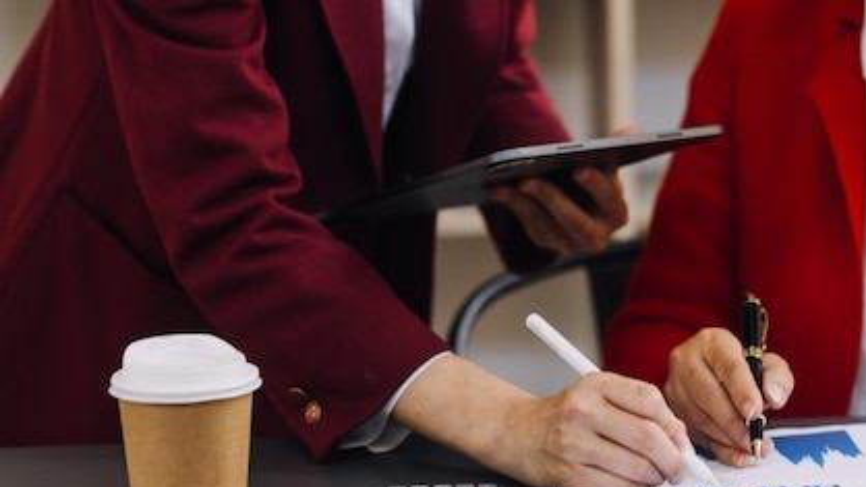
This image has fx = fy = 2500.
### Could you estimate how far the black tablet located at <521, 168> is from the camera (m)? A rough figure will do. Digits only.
1.6

